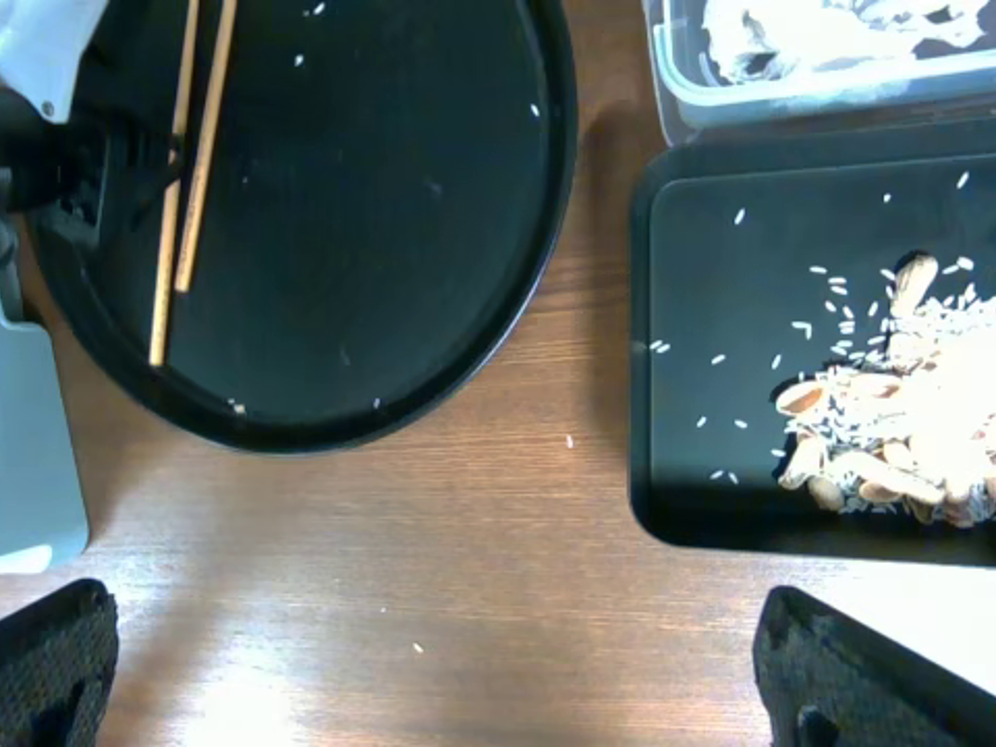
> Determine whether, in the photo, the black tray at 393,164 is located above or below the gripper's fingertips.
above
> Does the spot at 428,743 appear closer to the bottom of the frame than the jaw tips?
yes
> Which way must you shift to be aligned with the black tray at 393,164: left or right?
left
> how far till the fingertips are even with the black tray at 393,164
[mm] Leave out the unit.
326
